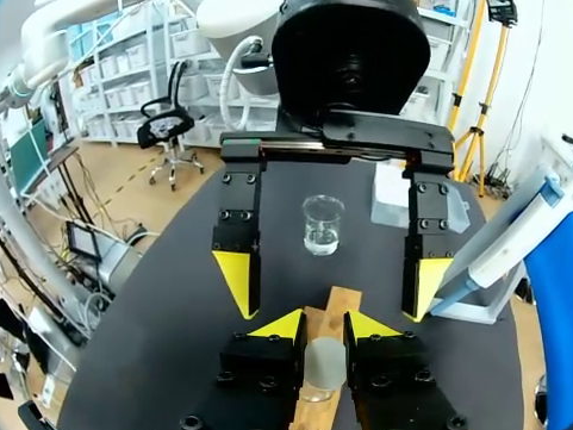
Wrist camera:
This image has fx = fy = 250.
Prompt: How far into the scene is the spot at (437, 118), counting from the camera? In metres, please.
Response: 1.650

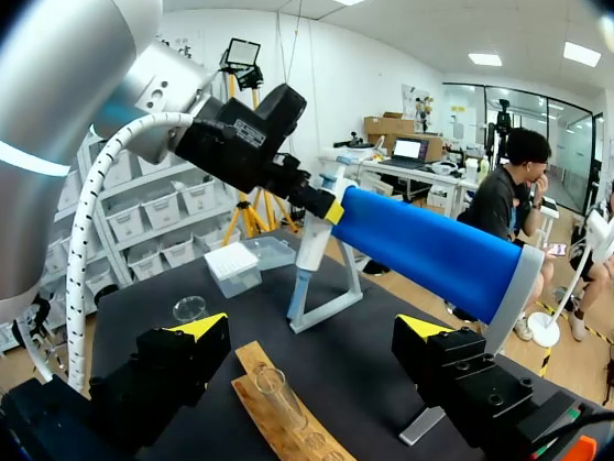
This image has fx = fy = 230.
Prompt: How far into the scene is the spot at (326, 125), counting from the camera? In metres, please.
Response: 2.750

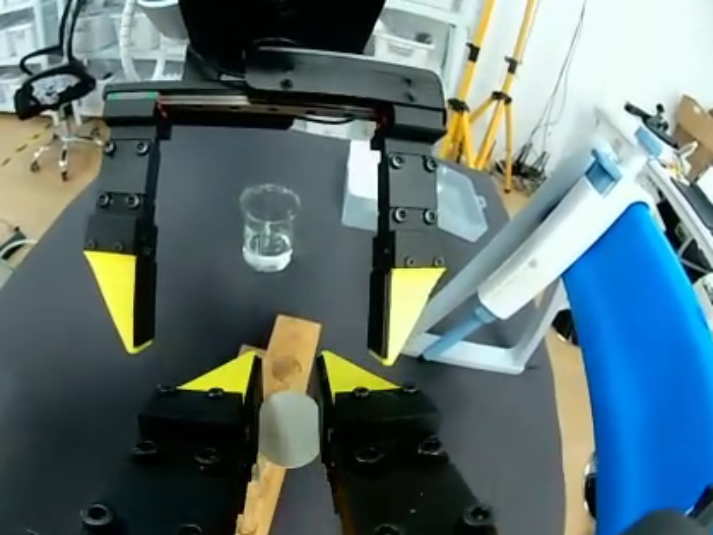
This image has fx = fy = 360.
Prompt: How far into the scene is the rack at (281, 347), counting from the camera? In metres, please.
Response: 0.262

